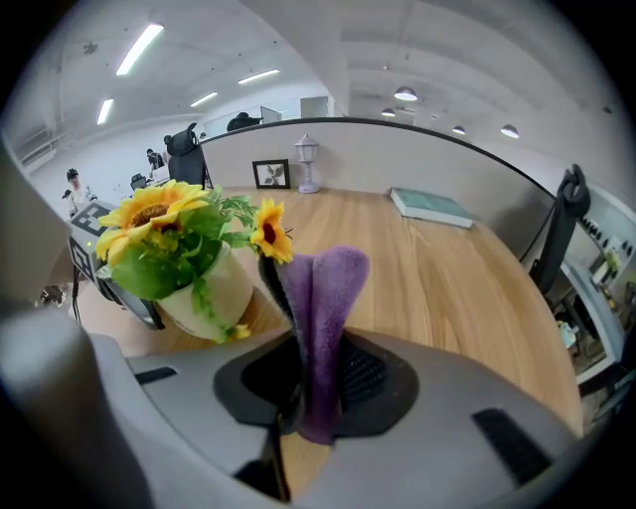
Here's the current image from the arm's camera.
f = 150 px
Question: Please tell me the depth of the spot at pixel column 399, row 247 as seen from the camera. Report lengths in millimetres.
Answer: 269 millimetres

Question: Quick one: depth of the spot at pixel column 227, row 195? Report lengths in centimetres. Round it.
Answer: 54 centimetres

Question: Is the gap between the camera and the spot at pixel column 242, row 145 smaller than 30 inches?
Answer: Yes

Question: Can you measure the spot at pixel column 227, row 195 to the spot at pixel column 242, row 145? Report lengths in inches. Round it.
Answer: 8 inches

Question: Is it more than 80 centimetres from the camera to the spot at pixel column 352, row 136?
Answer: No

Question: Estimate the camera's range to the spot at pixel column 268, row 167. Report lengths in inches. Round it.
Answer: 20 inches

